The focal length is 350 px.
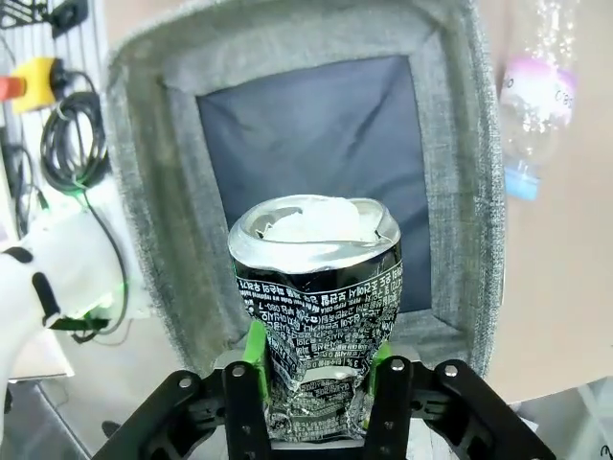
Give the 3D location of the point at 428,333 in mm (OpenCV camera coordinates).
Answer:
(101, 80, 269)

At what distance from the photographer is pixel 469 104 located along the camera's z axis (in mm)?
175

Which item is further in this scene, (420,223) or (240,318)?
(240,318)

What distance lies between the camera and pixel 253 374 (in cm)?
9.8

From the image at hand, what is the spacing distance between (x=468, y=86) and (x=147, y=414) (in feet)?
0.695

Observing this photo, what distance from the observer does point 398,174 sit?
0.245m

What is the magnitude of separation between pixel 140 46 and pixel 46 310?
0.331 meters

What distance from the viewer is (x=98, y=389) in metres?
1.718

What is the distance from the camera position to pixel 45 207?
1.411 feet

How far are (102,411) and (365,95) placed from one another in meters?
2.431

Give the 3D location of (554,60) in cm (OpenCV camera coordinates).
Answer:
(15.9, -11.3, 16.2)

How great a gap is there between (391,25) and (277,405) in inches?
9.21

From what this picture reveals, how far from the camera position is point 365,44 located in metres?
0.214

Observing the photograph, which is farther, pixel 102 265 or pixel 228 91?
pixel 102 265

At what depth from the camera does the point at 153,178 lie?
0.222m

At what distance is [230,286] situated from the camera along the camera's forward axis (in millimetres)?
295

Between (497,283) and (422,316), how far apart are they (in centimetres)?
10.3

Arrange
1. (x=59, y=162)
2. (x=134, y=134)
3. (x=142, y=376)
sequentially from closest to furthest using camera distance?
(x=134, y=134)
(x=59, y=162)
(x=142, y=376)

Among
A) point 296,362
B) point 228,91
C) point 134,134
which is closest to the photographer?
point 296,362

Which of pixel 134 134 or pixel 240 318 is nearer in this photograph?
pixel 134 134

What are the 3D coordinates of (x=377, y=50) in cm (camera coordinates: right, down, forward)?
(4.9, -13.0, 21.5)

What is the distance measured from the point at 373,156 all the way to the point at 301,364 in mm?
175

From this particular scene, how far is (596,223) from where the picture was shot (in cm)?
23.5
